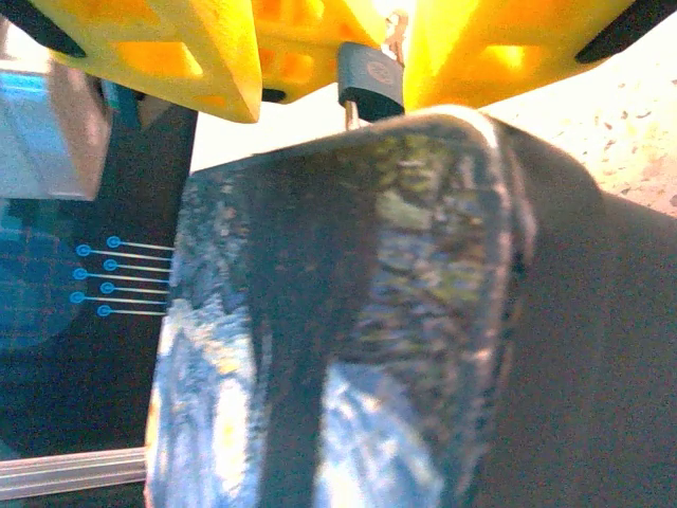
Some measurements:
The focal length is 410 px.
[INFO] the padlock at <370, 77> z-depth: 12.9 cm
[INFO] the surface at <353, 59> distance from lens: 13.4 cm
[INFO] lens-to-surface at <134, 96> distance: 15.1 cm
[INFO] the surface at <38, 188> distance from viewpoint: 10.6 cm
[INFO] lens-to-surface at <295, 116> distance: 28.0 cm
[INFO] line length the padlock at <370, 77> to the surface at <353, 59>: 1.1 cm
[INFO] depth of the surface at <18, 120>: 9.0 cm
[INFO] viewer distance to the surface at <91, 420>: 65.6 cm
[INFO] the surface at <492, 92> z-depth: 7.3 cm
